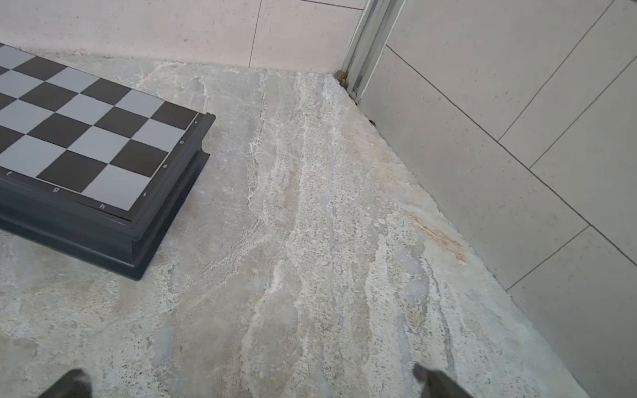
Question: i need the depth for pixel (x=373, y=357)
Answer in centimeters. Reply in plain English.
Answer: Pixel (x=373, y=357) appears at a camera distance of 21.3 cm.

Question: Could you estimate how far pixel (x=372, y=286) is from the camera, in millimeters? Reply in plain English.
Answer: Relative to the camera, pixel (x=372, y=286) sits at a depth of 249 mm.

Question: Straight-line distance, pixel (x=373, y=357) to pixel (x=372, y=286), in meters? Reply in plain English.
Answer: A string stretched from pixel (x=373, y=357) to pixel (x=372, y=286) would measure 0.048 m.

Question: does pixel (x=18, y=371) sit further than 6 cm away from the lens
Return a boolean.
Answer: true

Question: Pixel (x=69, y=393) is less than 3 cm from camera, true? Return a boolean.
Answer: false

